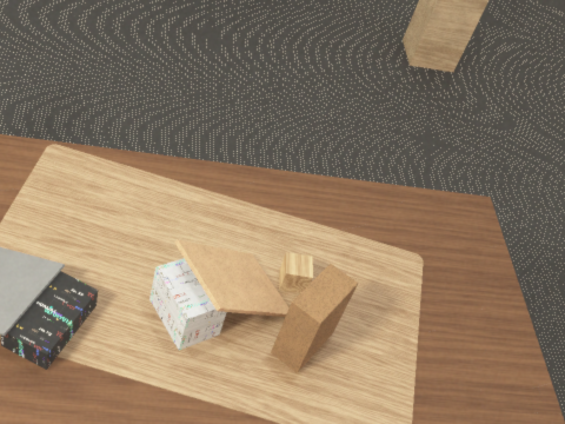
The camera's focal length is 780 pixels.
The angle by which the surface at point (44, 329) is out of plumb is 90°.
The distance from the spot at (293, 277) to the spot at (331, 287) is 11.3 centimeters.
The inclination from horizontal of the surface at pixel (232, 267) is 33°.
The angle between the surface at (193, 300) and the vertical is 90°.
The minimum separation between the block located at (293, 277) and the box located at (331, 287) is 3.4 centimeters.
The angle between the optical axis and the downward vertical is 45°.
